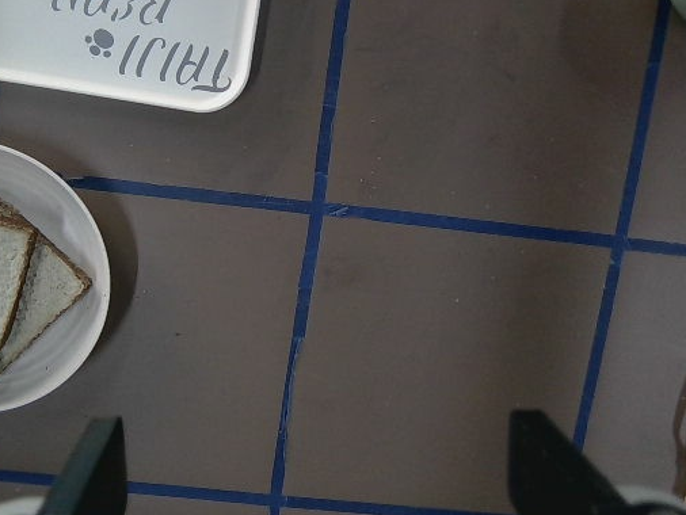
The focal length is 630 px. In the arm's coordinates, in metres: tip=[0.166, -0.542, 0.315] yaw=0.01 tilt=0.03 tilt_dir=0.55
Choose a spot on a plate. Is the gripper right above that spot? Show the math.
Plate: at (6, 172)
Where the gripper would land: (271, 245)
Gap right in the picture ~ -0.191 m
Gap up in the picture ~ 0.059 m
Picture right, in the arm's axes = (cos(yaw), sin(yaw)) = (cos(0.01), sin(0.01)) = (1.000, 0.010)
Picture up, in the arm's axes = (-sin(yaw), cos(yaw)) = (-0.010, 1.000)
Move = gap right * picture right + gap up * picture up = -0.191 * (1.000, 0.010) + 0.059 * (-0.010, 1.000) = (-0.192, 0.057) m
Goal = tip + move = (0.166, -0.542) + (-0.192, 0.057) = (-0.026, -0.485) m
Distance to move = sqrt((-0.192)**2 + 0.057**2) = 0.200 m
Lined up (within 0.02 m)? 0.200 >= 0.02, so no
